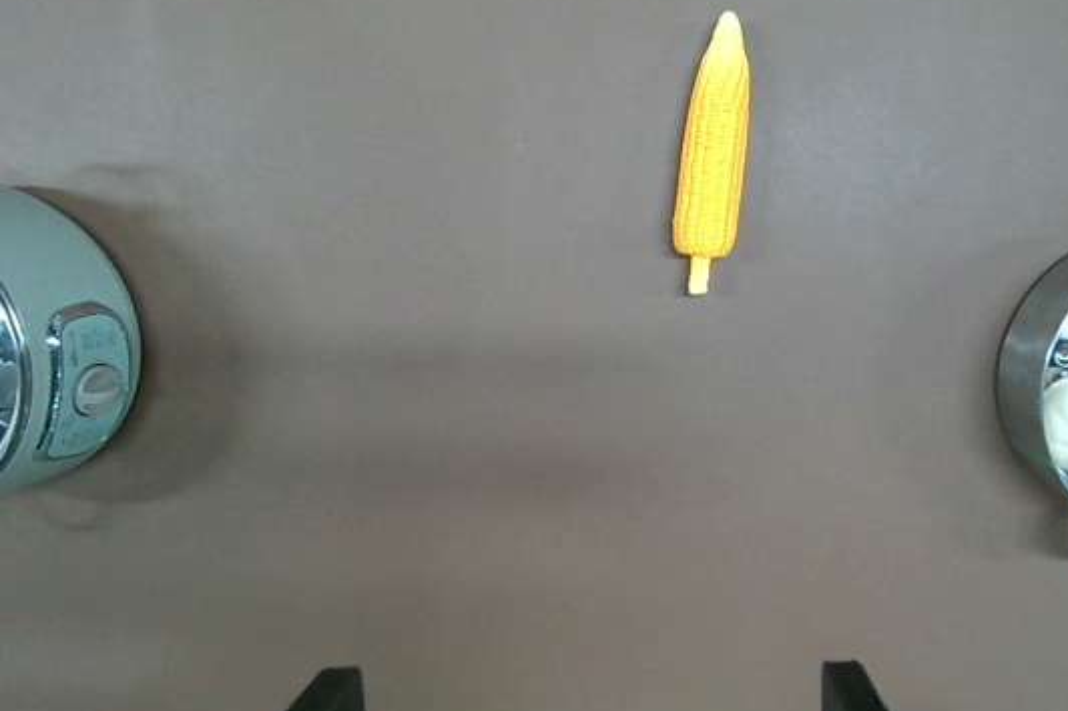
[request] For a 3 cm opening, is the corn at (711, 171) narrow enough?
[reply] nope
[request] camera to the corn at (711, 171) distance pls
Give it in cm.
[reply] Looks like 57.9 cm.
[request] The corn at (711, 171) — how long is it (cm)?
[reply] 21.1 cm, roughly.
